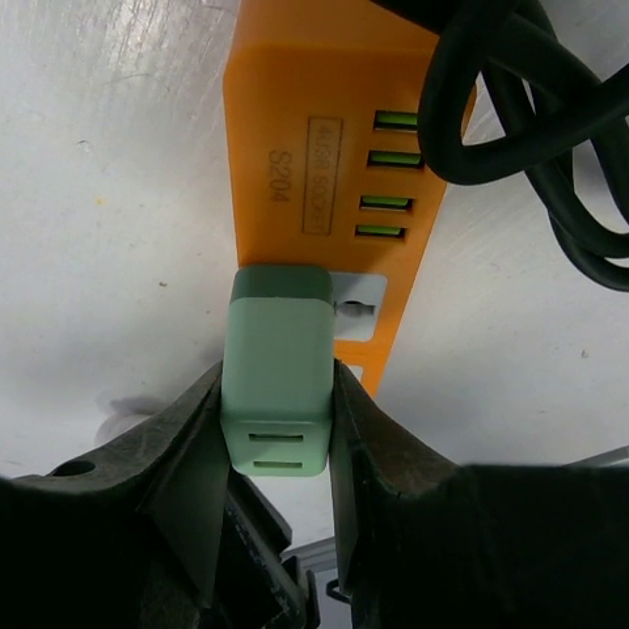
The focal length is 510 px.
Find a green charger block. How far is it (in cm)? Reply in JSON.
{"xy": [277, 396], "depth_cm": 12.2}
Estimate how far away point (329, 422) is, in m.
0.123
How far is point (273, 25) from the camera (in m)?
0.090
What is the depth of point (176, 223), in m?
0.168
